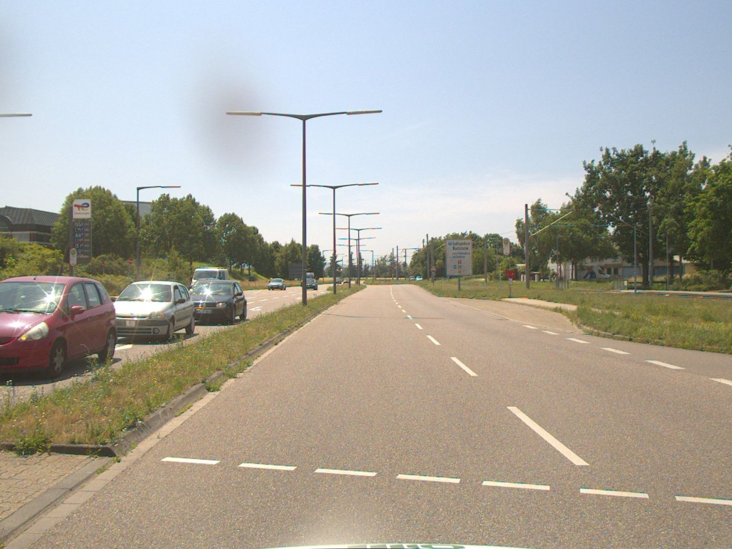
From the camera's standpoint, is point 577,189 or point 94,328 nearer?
point 94,328

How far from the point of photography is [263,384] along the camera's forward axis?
10.9m

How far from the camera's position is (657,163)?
72349 millimetres

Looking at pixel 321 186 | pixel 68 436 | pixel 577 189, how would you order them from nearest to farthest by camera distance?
pixel 68 436 < pixel 321 186 < pixel 577 189

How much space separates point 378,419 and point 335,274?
5314cm

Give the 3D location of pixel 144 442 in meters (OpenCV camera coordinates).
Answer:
(-2.07, 1.50, 6.93)

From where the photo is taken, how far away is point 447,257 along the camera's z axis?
67396mm

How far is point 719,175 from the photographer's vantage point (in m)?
58.1

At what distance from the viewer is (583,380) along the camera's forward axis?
11531mm

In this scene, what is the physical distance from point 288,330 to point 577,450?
15.2 meters

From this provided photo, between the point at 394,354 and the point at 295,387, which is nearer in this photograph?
the point at 295,387

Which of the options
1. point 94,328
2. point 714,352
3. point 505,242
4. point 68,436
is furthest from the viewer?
point 505,242

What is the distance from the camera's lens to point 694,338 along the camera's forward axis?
1805 cm

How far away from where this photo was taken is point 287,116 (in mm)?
35024

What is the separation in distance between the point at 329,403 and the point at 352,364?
413 centimetres

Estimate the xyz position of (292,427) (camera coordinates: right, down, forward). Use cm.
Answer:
(-77, 152, 773)

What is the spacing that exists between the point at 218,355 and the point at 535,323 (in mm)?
17947

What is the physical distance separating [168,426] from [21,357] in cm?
422

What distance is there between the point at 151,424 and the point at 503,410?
159 inches

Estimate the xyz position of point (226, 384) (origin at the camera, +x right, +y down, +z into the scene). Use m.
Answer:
(-2.06, 1.55, 10.91)

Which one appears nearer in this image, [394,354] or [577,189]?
[394,354]

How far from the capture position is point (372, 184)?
60914 mm

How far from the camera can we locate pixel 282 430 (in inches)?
303
